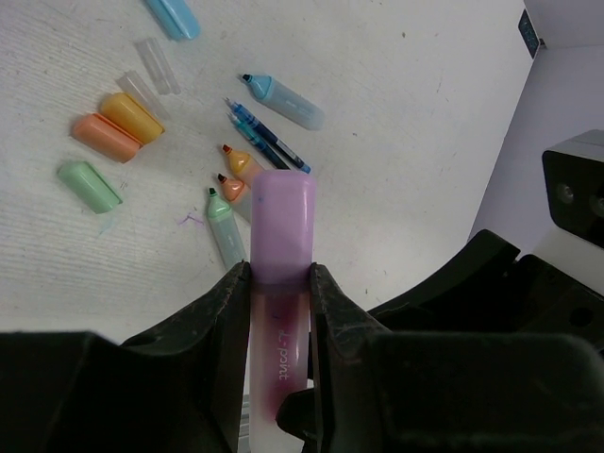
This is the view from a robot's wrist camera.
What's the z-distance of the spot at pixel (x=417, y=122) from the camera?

Approximately 0.521 m.

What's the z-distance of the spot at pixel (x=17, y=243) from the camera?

Approximately 0.258 m.

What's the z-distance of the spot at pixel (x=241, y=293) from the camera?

Approximately 0.112 m.

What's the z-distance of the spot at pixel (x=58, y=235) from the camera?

Approximately 0.273 m.

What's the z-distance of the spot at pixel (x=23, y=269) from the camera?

Approximately 0.264 m.

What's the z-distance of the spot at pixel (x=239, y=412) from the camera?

Approximately 0.110 m.

